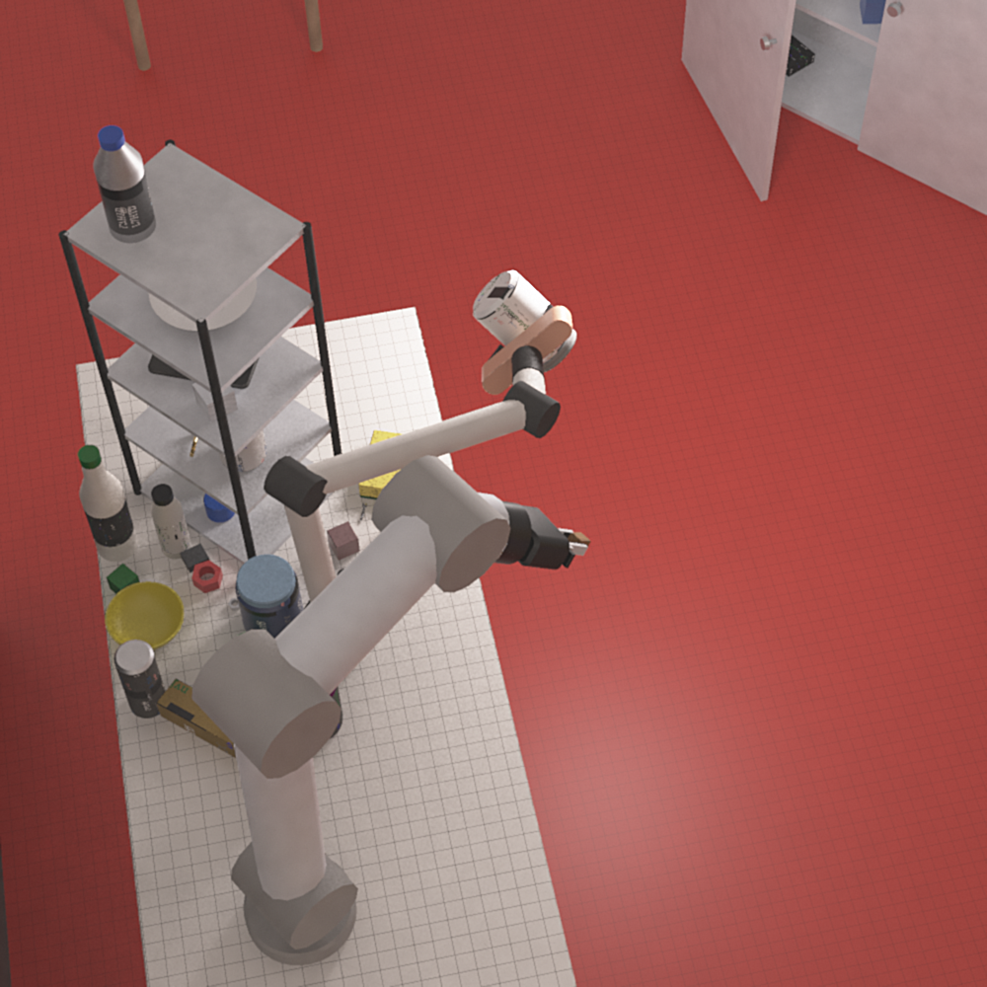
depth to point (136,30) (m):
4.3
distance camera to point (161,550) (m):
2.9
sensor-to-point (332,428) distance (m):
2.9
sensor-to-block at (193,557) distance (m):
2.9
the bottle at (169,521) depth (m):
2.8
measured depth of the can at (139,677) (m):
2.7
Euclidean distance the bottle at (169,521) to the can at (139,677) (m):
0.3
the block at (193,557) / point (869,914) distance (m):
1.3
